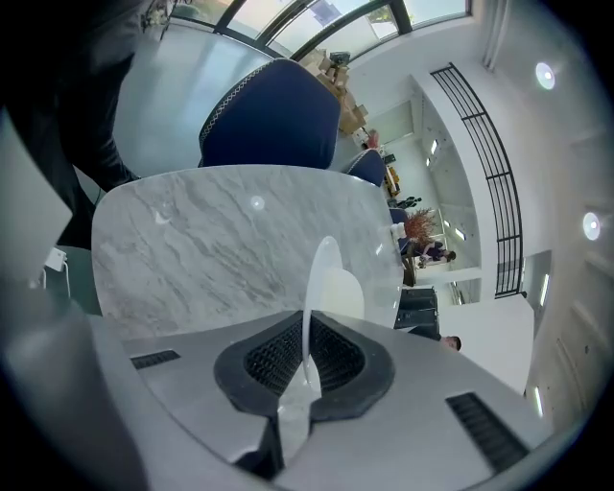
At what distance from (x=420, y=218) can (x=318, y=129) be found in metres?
0.671

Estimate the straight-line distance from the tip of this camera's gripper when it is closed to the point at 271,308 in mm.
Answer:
83

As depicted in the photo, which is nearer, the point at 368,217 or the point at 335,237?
the point at 335,237

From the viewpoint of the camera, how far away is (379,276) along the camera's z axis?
0.485m

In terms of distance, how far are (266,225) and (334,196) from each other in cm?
21.5

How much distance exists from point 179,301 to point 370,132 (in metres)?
6.178

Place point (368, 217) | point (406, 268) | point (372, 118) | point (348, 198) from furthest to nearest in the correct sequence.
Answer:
point (372, 118) → point (406, 268) → point (368, 217) → point (348, 198)

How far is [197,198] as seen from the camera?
0.130 m

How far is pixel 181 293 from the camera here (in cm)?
10.6

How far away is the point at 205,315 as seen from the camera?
11.7cm

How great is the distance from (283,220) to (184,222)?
5.08 inches

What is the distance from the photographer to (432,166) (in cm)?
379.7

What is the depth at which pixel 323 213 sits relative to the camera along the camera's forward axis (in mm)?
294

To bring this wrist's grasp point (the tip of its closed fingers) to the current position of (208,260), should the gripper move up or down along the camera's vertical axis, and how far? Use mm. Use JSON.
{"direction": "up", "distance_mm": 34}

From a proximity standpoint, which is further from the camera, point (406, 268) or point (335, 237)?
point (406, 268)

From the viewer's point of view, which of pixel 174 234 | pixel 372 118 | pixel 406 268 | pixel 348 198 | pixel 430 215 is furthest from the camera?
pixel 372 118

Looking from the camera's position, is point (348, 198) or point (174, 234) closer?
point (174, 234)

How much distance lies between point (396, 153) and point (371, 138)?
1.141 m

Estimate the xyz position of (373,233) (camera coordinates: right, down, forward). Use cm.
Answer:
(24.0, -3.2, 51.4)

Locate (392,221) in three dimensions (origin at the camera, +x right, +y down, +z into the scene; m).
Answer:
(0.584, -0.147, 0.929)

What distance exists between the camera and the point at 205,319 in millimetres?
116

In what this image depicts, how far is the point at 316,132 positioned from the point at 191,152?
2.852 ft

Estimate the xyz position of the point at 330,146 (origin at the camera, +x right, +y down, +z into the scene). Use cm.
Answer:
(7.4, -33.2, 44.7)

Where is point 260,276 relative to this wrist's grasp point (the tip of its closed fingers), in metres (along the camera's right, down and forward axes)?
(-0.053, -0.011, 0.064)

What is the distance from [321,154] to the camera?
45.7 centimetres

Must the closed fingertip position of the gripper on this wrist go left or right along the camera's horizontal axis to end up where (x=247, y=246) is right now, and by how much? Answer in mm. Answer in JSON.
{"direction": "left", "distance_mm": 66}

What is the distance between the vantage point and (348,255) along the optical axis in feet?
1.109
